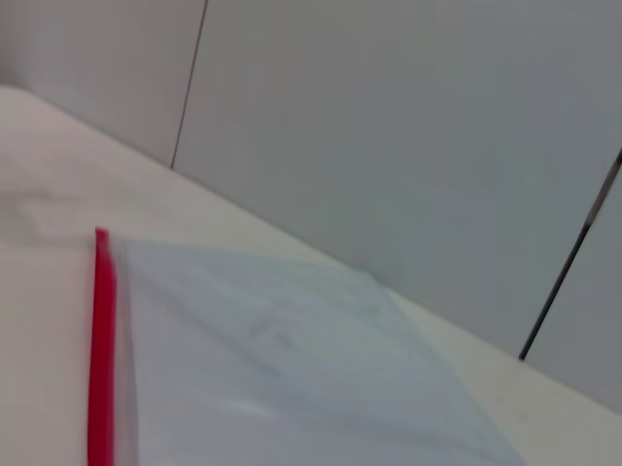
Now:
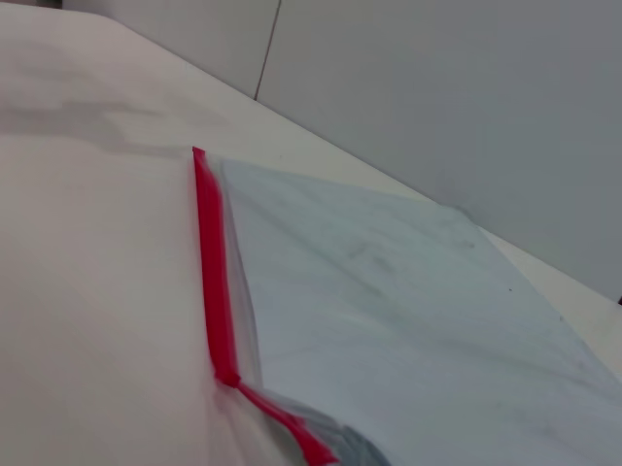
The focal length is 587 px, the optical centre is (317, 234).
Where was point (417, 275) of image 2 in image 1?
[318, 348]
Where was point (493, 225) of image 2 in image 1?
[400, 287]
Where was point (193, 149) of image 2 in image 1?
[96, 231]
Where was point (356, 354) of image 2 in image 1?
[244, 445]
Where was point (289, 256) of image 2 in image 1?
[185, 342]
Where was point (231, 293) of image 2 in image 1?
[117, 390]
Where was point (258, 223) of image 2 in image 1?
[156, 308]
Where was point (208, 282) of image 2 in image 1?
[93, 379]
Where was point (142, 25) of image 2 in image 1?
[57, 98]
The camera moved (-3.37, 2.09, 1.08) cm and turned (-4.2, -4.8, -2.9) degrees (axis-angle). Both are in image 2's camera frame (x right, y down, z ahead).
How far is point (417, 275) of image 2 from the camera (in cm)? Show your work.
Same point in image 1: (318, 348)
Lens distortion: small
Corrected for the turn = (318, 348) rotated by (4.2, 4.8, 2.9) degrees = (362, 305)
Disparity in x = 362 - 417 = -55 px
Pixels from centre = 362 - 317 = 45 px
Depth = (focal length * move right - pixels from centre * move ahead) / disparity = (587 * (-3.37) - 45 * 1.08) / (-55) = (-1978.19 - 48.6) / (-55) = -2026.79 / (-55) = 36.9 cm
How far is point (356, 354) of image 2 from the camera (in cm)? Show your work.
Same point in image 1: (244, 445)
Lens distortion: small
Corrected for the turn = (244, 445) rotated by (4.2, 4.8, 2.9) degrees = (285, 394)
Disparity in x = 285 - 356 = -71 px
Pixels from centre = 285 - 317 = -32 px
Depth = (focal length * move right - pixels from centre * move ahead) / disparity = (587 * (-3.37) - (-32) * 1.08) / (-71) = (-1978.19 - (-34.56)) / (-71) = -1943.63 / (-71) = 27.4 cm
